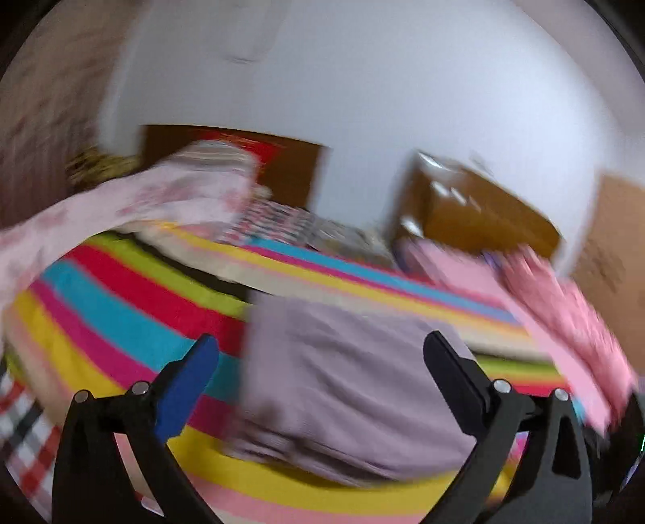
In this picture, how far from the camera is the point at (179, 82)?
Roughly 123.2 cm.
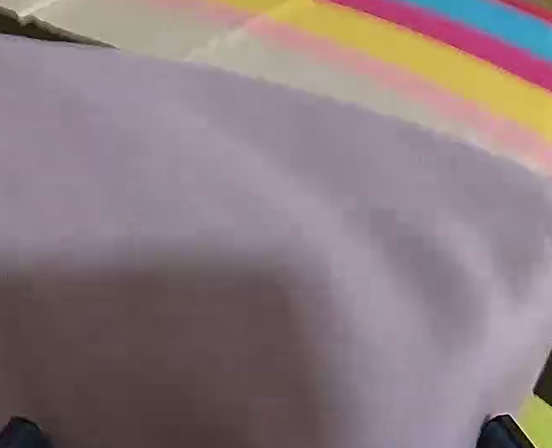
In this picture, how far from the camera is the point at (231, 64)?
Roughly 26.9 cm.
